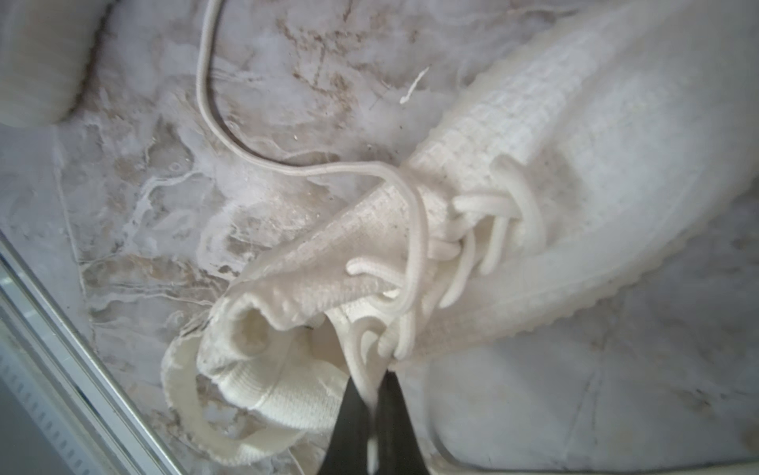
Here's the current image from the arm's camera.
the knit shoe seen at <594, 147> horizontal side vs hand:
right
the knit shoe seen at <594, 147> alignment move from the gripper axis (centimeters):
right: 6.9, up: 7.4
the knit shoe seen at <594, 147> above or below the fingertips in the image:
above
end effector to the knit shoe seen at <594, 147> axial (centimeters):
2.5
